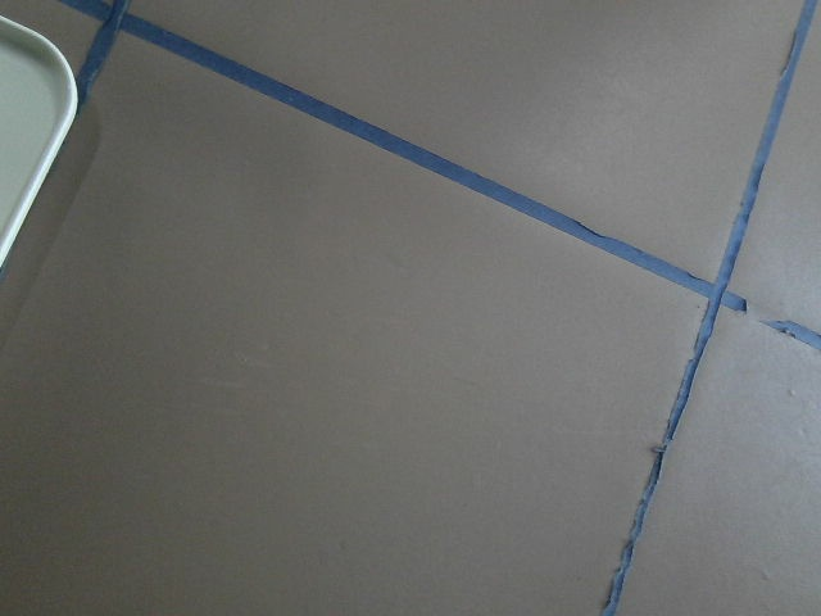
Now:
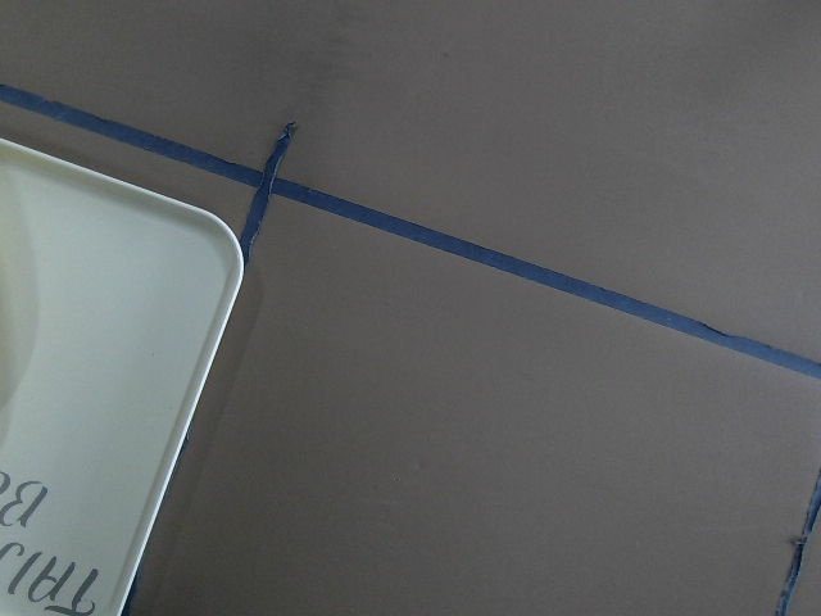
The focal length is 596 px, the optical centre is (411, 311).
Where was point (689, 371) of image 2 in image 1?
[559, 268]
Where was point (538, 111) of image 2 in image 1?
out of view
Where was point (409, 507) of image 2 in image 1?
[255, 390]
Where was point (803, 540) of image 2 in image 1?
[663, 449]
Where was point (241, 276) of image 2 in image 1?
[74, 113]
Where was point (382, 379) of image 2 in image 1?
[233, 247]
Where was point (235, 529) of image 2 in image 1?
[47, 402]
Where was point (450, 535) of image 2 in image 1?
[299, 423]
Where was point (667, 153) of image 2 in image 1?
[549, 45]
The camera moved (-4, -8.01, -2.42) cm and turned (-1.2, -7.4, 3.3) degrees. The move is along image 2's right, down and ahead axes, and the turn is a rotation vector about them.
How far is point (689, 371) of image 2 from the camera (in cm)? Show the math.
Same point in image 1: (559, 268)
Lens distortion: small
Corrected for the turn = (559, 268) rotated by (1.2, 7.4, -3.3) degrees = (641, 242)
Disparity in y = 242 - 371 = -129 px
Pixels from centre = 242 - 311 = -69 px
Depth = (focal length * move down - pixels from centre * move ahead) / disparity = (596 * (-8.01) - (-69) * (-2.42)) / (-129) = (-4773.96 - 166.98) / (-129) = -4940.94 / (-129) = 38.3 cm
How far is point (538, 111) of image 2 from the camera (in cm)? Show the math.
Same point in image 1: out of view, so can't triangulate
Estimated depth ≈ 37.5 cm
